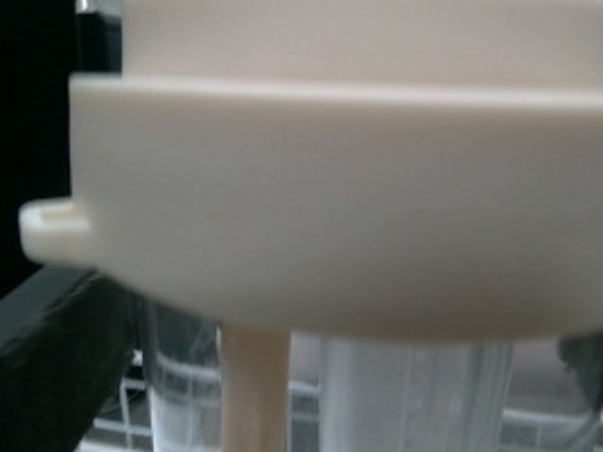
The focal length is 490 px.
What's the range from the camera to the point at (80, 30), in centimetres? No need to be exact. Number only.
129
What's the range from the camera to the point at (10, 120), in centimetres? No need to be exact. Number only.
123
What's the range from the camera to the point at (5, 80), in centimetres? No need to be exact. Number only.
122
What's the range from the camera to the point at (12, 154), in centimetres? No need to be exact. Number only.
125
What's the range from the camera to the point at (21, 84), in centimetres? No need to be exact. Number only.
124
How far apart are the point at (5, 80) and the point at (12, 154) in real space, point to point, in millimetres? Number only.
182
